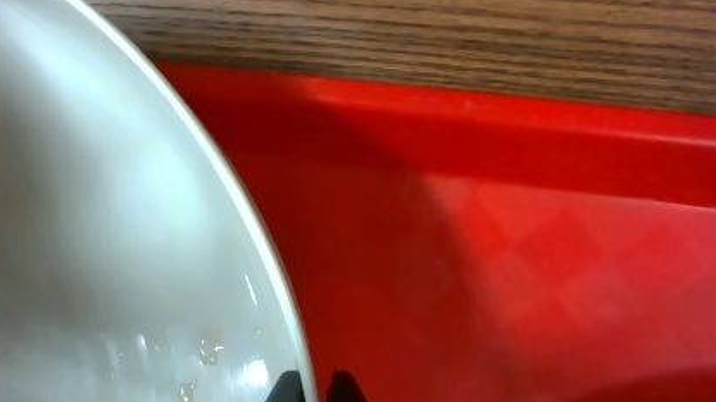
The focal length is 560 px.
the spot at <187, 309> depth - 101 millimeters
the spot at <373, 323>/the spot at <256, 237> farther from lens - the spot at <373, 323>
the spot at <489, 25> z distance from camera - 116 millimeters
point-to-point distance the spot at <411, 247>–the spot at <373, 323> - 18 millimeters
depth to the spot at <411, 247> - 118 millimeters
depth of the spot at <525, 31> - 115 millimeters
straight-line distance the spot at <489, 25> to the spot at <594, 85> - 24 millimeters
